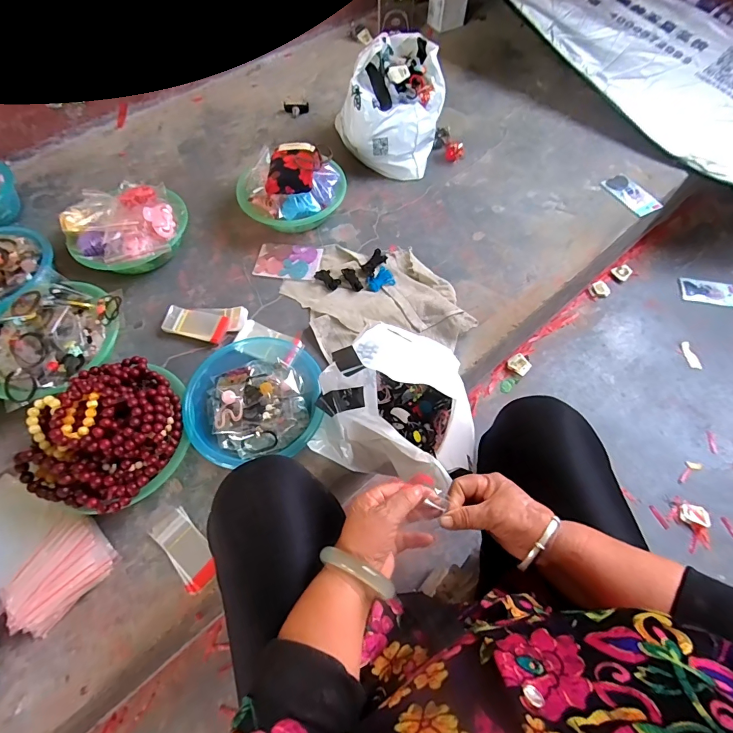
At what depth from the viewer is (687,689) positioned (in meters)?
0.20

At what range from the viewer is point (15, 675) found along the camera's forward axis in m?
0.55

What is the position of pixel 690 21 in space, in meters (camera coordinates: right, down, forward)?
(1.002, -1.067, 1.237)

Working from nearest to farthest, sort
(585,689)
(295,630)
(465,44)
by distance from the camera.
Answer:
1. (585,689)
2. (295,630)
3. (465,44)

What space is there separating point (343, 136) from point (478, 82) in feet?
2.01

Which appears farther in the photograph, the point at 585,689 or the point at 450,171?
the point at 450,171

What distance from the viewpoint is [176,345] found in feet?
2.57

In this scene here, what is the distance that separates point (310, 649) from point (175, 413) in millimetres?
445

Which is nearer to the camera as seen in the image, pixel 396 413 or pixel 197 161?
pixel 396 413

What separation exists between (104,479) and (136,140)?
0.98 meters

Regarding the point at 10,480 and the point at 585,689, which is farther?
the point at 10,480

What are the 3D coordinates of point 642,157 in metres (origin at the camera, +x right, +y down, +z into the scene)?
(0.748, -0.566, 1.084)

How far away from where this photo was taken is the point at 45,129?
1070 mm

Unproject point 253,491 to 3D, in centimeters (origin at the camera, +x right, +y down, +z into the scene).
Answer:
(-11.5, 12.7, 40.9)

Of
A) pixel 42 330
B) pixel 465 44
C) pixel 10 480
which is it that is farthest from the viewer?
pixel 465 44

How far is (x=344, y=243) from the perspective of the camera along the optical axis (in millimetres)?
909

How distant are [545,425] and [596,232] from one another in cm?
68.1

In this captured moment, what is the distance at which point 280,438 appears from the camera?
64.6cm

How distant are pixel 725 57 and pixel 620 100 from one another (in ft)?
1.39

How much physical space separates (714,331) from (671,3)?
108.7 cm

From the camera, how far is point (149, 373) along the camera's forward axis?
2.167ft

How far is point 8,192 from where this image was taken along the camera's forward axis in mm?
920

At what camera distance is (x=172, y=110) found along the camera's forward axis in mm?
1168
